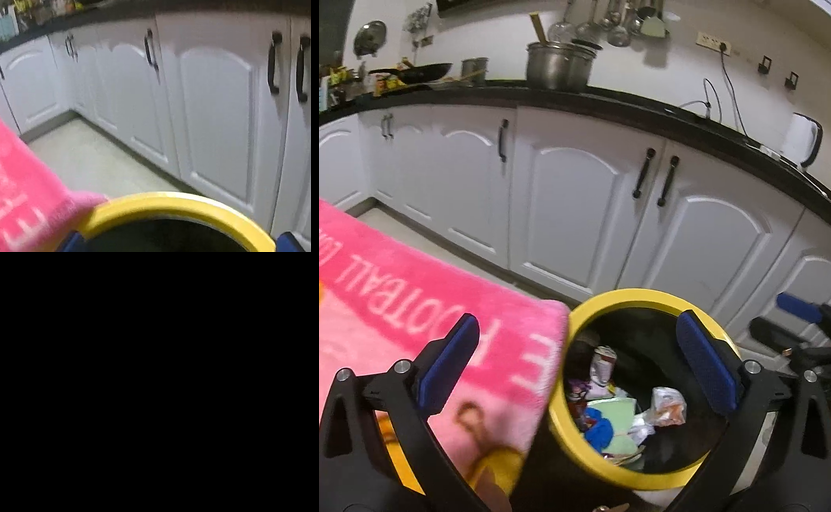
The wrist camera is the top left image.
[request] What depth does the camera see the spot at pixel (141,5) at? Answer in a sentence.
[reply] From where the picture was taken, the spot at pixel (141,5) is about 67.3 cm away.
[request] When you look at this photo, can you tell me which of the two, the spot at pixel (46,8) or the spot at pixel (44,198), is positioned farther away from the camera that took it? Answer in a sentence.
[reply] Ranking the spot at pixel (46,8) and the spot at pixel (44,198) by depth, the farther comes out as the spot at pixel (46,8).
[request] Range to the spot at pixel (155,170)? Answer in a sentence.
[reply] The distance from the camera to the spot at pixel (155,170) is 118.4 cm.
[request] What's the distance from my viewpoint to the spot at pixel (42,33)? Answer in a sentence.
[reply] The distance from the camera to the spot at pixel (42,33) is 157.6 cm.
